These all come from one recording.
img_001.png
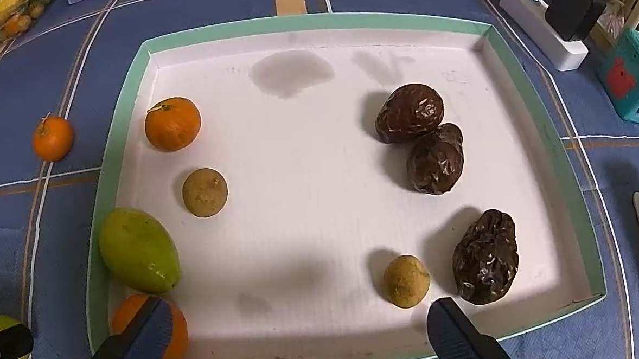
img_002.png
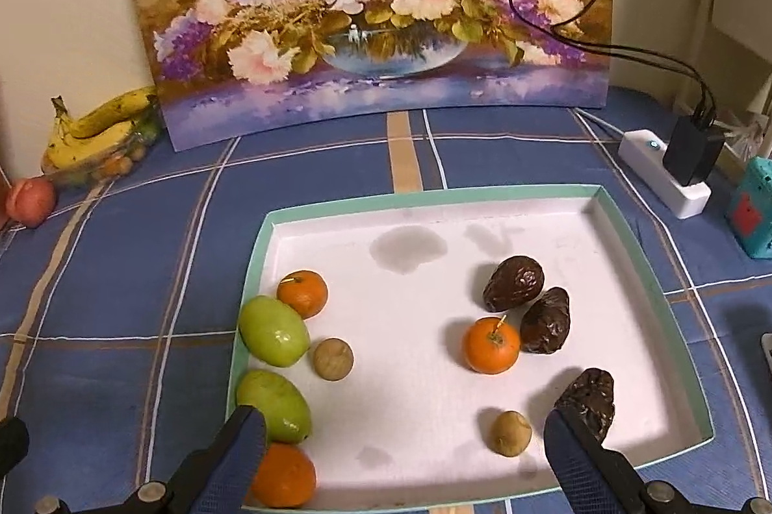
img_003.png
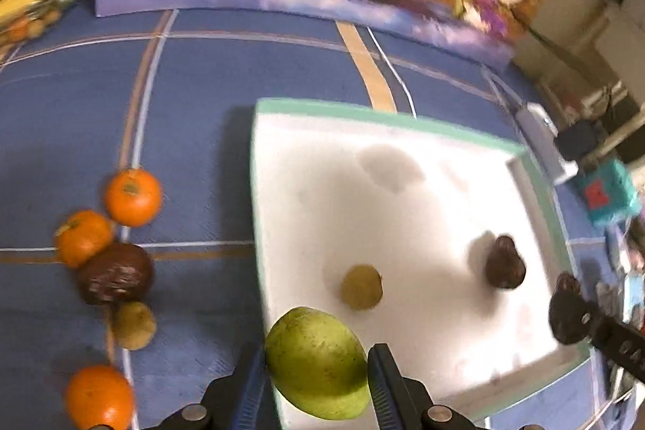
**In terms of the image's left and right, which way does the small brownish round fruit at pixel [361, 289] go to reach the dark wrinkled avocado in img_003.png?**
Left

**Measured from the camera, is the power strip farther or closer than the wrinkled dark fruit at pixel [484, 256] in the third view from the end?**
Farther

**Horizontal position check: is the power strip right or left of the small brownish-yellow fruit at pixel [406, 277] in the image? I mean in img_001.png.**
Right

